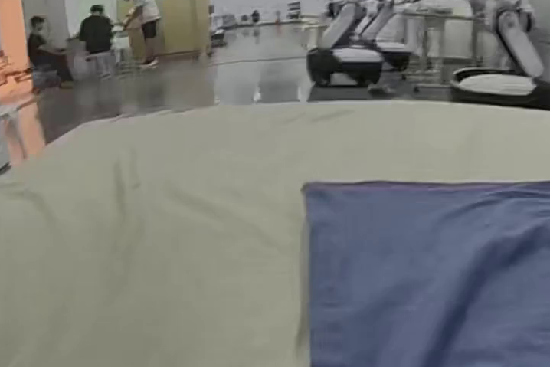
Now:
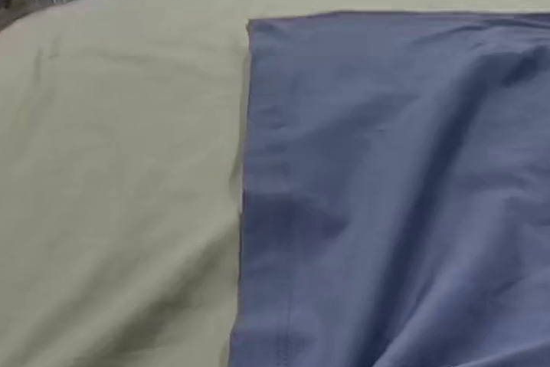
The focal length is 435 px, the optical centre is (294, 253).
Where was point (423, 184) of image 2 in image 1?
[429, 361]
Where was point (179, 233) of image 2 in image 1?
out of view
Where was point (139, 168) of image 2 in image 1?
[227, 322]
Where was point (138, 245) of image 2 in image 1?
out of view
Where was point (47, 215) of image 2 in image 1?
[158, 350]
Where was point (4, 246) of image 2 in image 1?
out of view
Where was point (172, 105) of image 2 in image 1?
[247, 266]
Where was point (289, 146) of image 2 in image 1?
[340, 323]
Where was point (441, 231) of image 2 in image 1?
out of view
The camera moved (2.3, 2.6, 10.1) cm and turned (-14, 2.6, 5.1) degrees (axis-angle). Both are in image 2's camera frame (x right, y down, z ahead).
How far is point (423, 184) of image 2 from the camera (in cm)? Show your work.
In image 1: (429, 361)
Lens distortion: too large to triangulate
Depth: about 18.3 cm
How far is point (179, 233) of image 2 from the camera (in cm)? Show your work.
In image 1: out of view, so can't triangulate
Depth: about 19.1 cm
